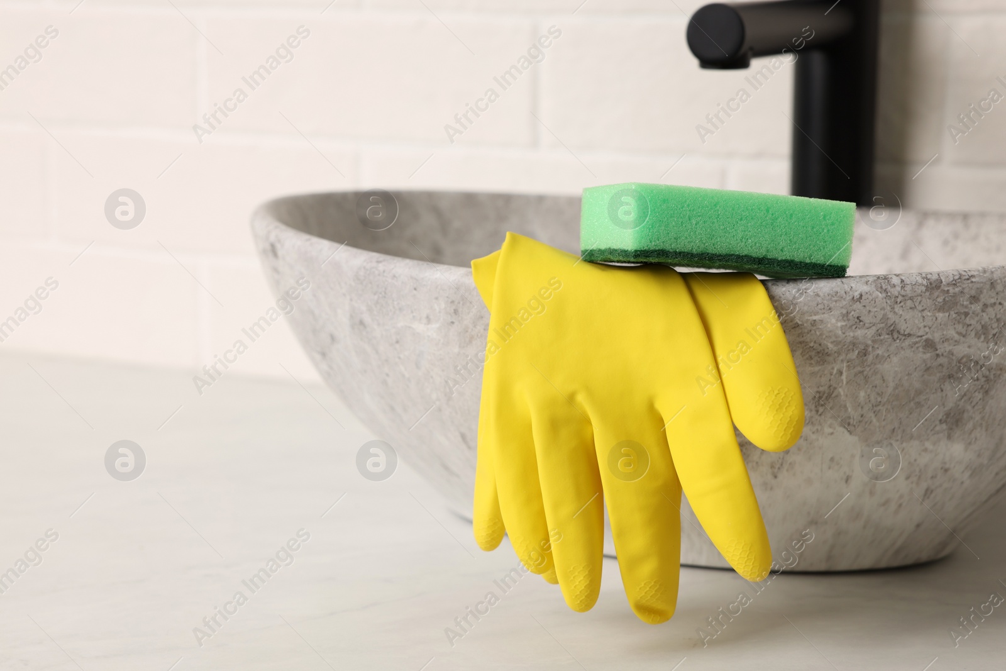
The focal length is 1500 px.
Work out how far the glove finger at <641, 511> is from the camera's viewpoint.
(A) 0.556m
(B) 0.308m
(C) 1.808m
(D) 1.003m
A
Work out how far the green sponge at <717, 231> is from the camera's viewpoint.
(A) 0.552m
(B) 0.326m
A
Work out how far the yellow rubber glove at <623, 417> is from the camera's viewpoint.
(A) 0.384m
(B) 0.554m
B
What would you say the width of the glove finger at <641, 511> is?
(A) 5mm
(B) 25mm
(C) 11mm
B
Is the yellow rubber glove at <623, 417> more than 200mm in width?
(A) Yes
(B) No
B
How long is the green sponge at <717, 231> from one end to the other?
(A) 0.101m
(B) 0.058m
A
